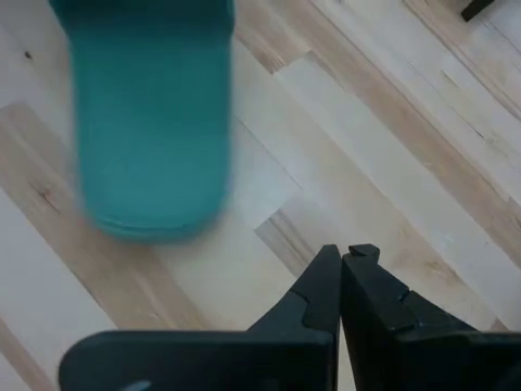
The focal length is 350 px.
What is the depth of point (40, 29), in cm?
22.8
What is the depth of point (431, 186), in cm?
26.7
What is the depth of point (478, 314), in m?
0.243
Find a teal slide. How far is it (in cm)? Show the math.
Pixel: (150, 53)
Edge pixels: (75, 120), (229, 120)
Apparent size = 229 - 75 = 154 px
Actual size ≈ 9.3 cm
Distance from the camera = focal length × actual size / apparent size = 350 × 9.3 / 154 = 21.1 cm
